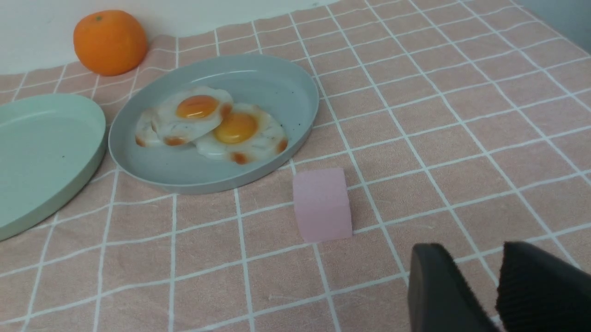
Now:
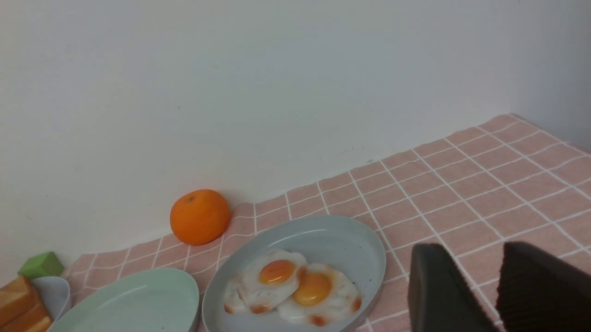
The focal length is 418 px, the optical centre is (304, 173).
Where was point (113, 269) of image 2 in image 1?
[5, 93]
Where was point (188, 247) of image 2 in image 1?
[97, 76]
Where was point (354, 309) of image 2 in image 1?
[279, 150]
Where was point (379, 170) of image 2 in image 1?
[324, 15]
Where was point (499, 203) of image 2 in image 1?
[443, 60]
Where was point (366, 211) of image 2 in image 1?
[304, 57]
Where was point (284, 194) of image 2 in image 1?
[213, 31]
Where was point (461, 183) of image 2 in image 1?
[407, 37]
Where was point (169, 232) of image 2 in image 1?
[74, 59]
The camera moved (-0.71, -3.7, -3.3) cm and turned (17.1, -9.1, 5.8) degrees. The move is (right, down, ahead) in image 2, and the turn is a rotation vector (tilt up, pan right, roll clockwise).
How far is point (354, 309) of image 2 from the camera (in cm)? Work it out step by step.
In image 1: (279, 150)
Lens distortion: small
With the camera's turn undone = (279, 150) rotated by (-17.1, 9.1, -5.8) degrees = (350, 276)
Shift in y = 276 - 309 = -33 px
Pixels from centre = 276 - 173 = 103 px
Depth = (focal length * move down - pixels from centre * move ahead) / shift = (418 * (-3.7) - 103 * (-3.3)) / (-33) = (-1546.6 - (-339.9)) / (-33) = -1206.7 / (-33) = 36.6 cm
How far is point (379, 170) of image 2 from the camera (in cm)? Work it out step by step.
In image 1: (324, 15)
Lens distortion: small
With the camera's turn undone = (324, 15) rotated by (-17.1, 9.1, -5.8) degrees = (379, 141)
Shift in y = 141 - 170 = -29 px
Pixels from centre = 141 - 173 = -32 px
Depth = (focal length * move down - pixels from centre * move ahead) / shift = (418 * (-3.7) - (-32) * (-3.3)) / (-29) = (-1546.6 - 105.6) / (-29) = -1652.2 / (-29) = 57.0 cm
